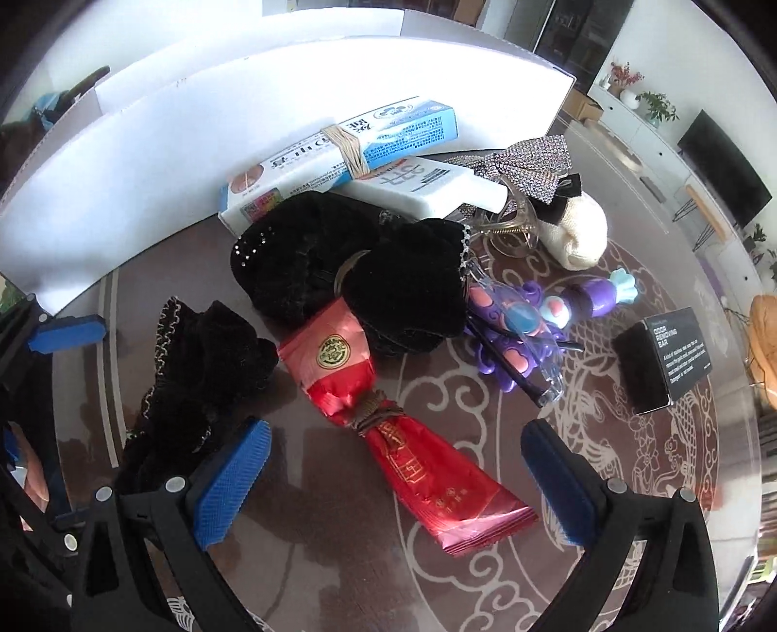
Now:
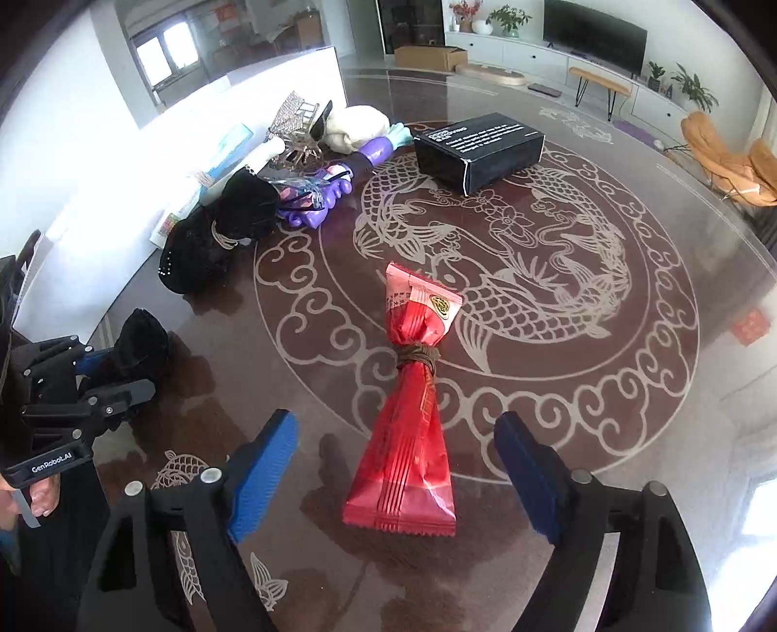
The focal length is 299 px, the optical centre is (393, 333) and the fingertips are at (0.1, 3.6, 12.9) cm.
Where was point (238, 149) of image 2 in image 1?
[421, 140]
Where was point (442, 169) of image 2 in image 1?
[640, 375]
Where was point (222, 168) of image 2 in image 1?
[388, 158]
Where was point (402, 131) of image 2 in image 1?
[629, 288]
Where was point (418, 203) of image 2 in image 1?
[600, 402]
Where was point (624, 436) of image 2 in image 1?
out of view
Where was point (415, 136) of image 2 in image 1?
[642, 319]
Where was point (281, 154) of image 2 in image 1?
[493, 215]
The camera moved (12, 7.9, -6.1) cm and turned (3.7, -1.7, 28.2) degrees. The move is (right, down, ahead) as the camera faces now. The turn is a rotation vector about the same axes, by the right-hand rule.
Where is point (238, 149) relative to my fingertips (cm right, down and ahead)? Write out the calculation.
Same point in image 1: (421, 140)
Lens distortion: too large to triangulate
Estimated depth ~ 21.4 cm
Right of the camera ~ -14.6 cm
Down from the camera ~ -17.3 cm
From the fingertips = (right, down, depth) - fingertips = (-14.6, -17.3, 21.4) - (0.1, 3.6, 12.9) = (-14.7, -20.9, 8.5) cm
Would the fingertips close on that exact spot? no
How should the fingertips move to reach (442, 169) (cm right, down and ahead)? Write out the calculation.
Same point in image 1: (640, 375)
Lens distortion: too large to triangulate
Estimated depth ~ 19.7 cm
Right of the camera ~ 3.7 cm
Down from the camera ~ -12.2 cm
From the fingertips = (right, down, depth) - fingertips = (3.7, -12.2, 19.7) - (0.1, 3.6, 12.9) = (3.6, -15.8, 6.8) cm
Would the fingertips close on that exact spot? no
